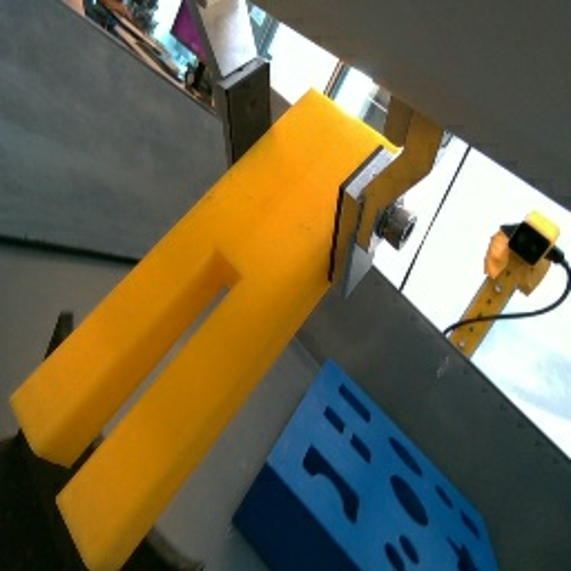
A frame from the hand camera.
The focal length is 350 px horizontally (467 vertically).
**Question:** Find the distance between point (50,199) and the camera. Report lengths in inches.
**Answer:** about 13.2 inches

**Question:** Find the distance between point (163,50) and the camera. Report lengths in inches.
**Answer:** about 134.9 inches

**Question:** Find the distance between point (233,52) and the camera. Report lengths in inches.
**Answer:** about 5.2 inches

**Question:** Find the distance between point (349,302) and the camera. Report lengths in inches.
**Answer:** about 22.0 inches

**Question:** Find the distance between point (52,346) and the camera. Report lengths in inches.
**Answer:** about 7.1 inches

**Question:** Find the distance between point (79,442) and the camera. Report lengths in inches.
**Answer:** about 4.3 inches

